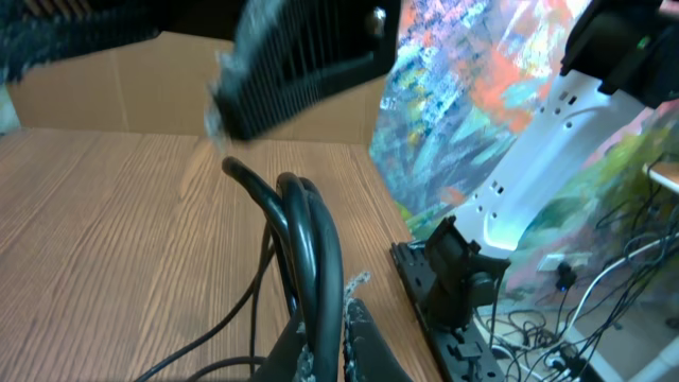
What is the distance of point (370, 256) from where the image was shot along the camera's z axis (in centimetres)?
58.5

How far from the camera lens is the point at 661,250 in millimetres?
1029

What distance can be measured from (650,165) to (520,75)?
683 mm

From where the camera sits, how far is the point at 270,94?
9.1 centimetres

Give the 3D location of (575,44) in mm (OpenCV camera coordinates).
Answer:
(213, -134, 310)

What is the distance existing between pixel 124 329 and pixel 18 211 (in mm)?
312

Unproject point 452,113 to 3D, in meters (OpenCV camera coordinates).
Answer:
(0.307, -0.216, 0.945)

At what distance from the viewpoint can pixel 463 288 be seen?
0.386m

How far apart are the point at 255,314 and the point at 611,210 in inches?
56.26

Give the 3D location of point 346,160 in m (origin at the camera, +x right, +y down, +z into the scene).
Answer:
(0.014, -0.075, 0.843)

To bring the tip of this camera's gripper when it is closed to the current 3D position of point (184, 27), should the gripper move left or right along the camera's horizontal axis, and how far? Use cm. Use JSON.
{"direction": "left", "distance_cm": 7.2}

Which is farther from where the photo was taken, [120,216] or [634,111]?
[120,216]

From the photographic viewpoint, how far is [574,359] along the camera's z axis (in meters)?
1.404

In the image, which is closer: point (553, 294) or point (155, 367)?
point (155, 367)

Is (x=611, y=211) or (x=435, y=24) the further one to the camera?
(x=611, y=211)

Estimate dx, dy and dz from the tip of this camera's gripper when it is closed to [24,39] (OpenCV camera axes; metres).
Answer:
(-0.099, -0.082, 0.013)

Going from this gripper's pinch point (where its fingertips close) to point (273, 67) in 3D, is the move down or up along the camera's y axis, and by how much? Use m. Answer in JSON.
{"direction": "up", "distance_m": 0.066}

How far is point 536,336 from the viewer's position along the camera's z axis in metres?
1.534

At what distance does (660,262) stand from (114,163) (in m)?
1.534

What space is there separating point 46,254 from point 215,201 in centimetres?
25.4

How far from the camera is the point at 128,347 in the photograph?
0.396 metres

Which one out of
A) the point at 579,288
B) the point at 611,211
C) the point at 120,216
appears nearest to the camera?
the point at 120,216

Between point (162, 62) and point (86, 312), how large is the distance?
519mm

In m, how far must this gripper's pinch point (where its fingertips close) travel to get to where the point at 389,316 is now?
0.427

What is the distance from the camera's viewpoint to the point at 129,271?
48.3cm

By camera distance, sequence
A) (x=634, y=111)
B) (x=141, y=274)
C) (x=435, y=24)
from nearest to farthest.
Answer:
(x=634, y=111) < (x=141, y=274) < (x=435, y=24)

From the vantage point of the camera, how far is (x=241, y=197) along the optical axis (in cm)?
66.0
